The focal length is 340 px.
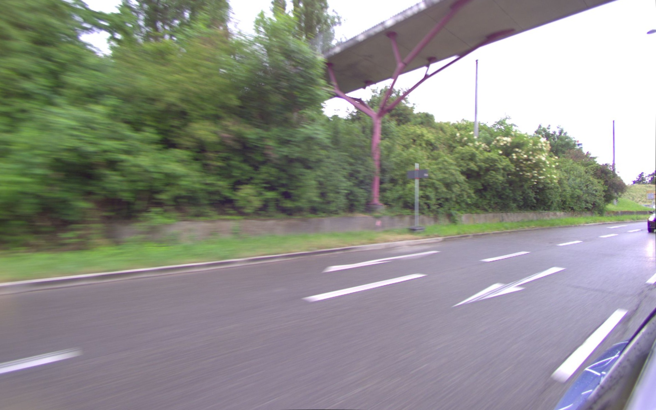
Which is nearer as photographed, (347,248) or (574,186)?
(347,248)

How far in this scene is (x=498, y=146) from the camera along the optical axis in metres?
22.2

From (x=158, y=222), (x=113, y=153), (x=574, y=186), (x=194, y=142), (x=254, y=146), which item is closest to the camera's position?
(x=113, y=153)

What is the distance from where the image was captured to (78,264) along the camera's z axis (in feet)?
21.7

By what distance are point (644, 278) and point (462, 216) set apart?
1203 cm

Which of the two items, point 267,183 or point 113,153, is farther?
point 267,183

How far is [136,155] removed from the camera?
864 cm

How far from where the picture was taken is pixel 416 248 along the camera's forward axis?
1121 centimetres

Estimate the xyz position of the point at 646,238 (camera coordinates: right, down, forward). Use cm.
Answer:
(1467, 164, 1543)

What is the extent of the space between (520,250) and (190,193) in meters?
10.9

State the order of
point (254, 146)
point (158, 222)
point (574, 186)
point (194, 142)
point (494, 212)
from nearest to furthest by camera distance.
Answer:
1. point (158, 222)
2. point (194, 142)
3. point (254, 146)
4. point (494, 212)
5. point (574, 186)

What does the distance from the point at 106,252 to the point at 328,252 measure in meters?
5.44

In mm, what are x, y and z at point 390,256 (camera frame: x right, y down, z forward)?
(1888, 1489, 9534)

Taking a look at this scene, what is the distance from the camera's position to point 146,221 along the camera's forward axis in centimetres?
892

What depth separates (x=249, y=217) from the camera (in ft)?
36.3

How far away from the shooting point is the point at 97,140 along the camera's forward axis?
27.0ft

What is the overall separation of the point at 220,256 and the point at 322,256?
274 cm

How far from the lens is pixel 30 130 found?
8.34m

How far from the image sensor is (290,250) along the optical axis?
30.6 ft

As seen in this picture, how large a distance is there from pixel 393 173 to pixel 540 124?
4536 centimetres

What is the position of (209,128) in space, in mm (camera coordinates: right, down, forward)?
(-3442, -2091, 10197)

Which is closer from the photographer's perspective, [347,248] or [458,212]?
[347,248]

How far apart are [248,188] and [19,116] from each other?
614 centimetres
